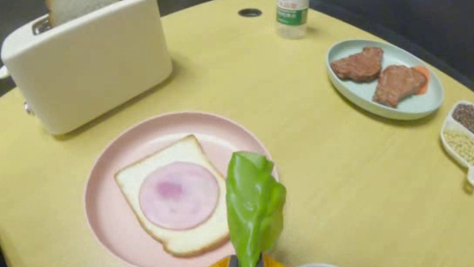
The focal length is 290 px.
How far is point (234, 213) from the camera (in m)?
0.151
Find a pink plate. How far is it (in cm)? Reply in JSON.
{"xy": [104, 208], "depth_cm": 27.6}
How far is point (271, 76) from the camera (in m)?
0.453
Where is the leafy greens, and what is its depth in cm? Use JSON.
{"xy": [253, 208], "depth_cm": 14.9}
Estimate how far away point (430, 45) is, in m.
0.524
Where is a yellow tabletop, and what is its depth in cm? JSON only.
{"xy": [366, 208], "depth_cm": 30.7}
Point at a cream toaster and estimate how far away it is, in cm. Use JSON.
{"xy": [89, 61], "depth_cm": 30.5}
